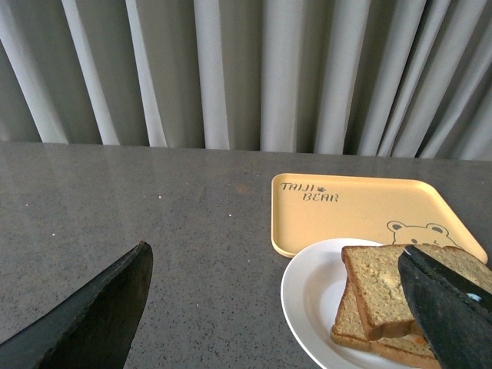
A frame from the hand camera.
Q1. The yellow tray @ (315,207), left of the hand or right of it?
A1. right

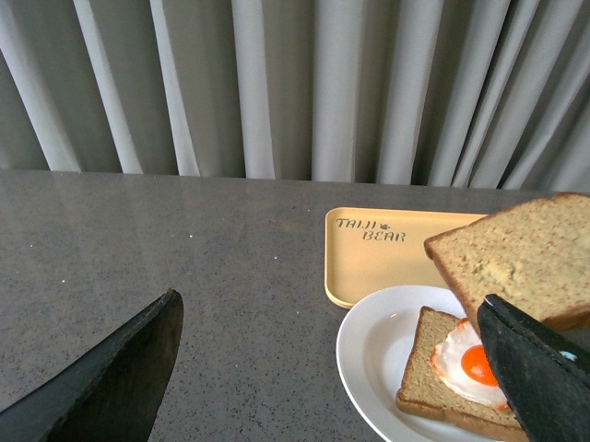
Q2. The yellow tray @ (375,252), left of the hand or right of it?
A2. right

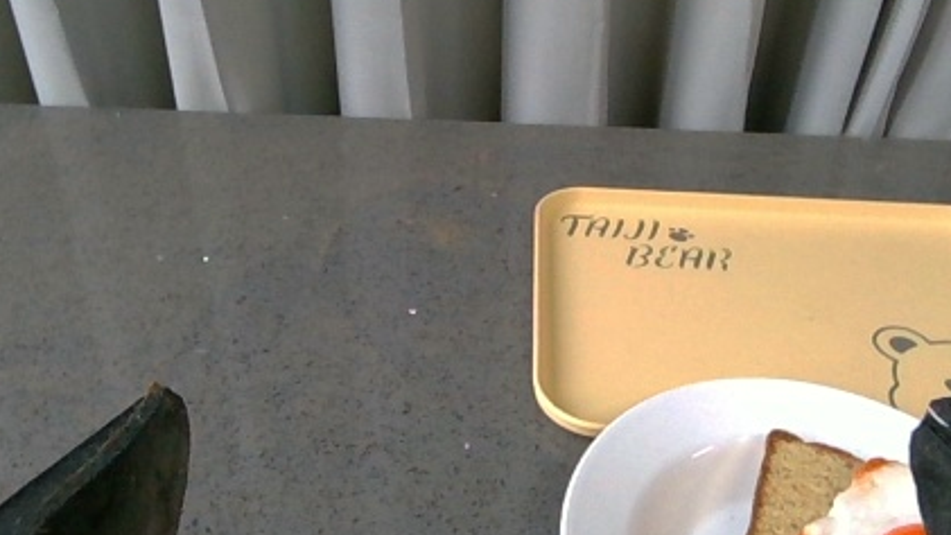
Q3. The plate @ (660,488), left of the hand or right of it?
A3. right

